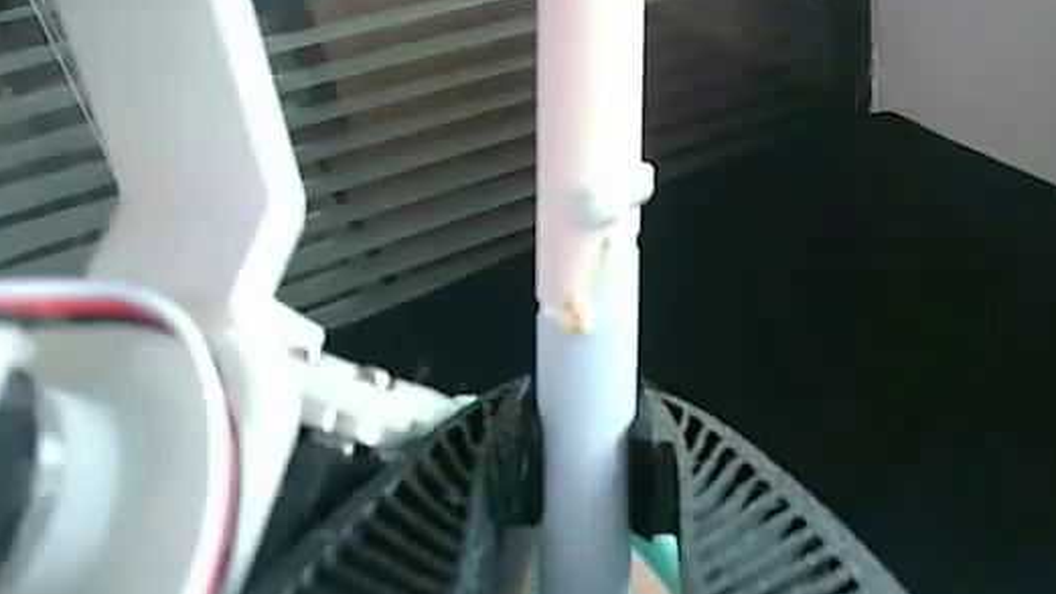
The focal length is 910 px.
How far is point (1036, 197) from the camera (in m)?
0.653
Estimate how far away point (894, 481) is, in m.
0.449
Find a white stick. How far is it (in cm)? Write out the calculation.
Pixel: (594, 179)
Endpoints: (538, 269), (637, 269)
Span in pixels = 637 - 538 = 99 px
True span ≈ 1.4 cm
Distance = focal length · true span / span in pixels = 910 · 1.4 / 99 = 12.9 cm
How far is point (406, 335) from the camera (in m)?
0.644
